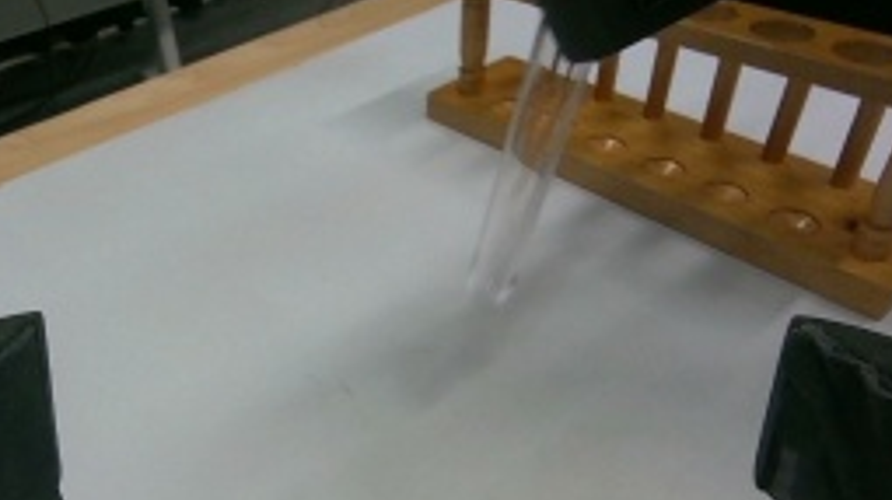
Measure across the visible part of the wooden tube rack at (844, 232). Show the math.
Physical span ≈ 9.0 cm
Edge pixels: (737, 256), (828, 25)
Span in pixels = √((828 - 737)² + (256 - 25)²) = 248 px
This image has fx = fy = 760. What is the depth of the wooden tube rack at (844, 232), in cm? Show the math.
Distance = focal length · physical span / span in pixels = 760 · 9.0 / 248 = 27.6 cm
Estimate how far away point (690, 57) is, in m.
0.454
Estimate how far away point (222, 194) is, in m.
0.380
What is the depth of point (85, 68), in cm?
205.5
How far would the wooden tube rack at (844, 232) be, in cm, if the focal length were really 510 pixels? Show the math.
Distance = focal length · physical span / span in pixels = 510 · 9.0 / 248 = 18.5 cm
